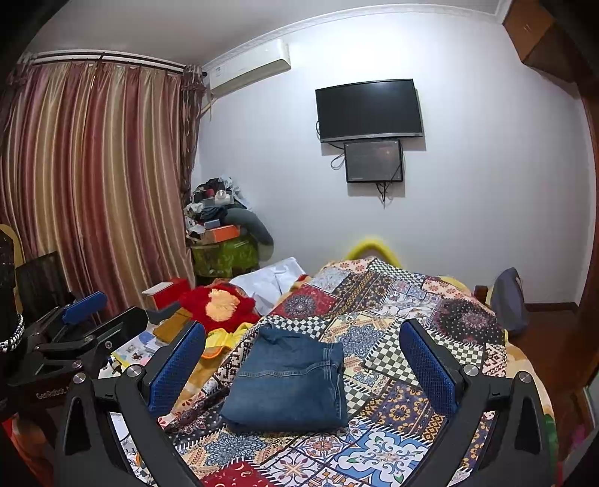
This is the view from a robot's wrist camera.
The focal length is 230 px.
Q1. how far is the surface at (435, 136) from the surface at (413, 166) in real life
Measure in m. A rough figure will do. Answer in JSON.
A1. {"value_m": 0.28}

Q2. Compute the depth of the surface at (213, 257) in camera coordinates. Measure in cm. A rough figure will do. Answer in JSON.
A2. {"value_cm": 172}

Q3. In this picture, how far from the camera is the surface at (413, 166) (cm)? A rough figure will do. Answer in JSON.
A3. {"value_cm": 137}

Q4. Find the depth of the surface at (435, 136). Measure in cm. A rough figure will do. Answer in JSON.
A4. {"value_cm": 124}

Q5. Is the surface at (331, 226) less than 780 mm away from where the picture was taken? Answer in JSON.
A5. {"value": false}

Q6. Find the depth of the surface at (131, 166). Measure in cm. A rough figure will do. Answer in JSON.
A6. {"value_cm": 138}

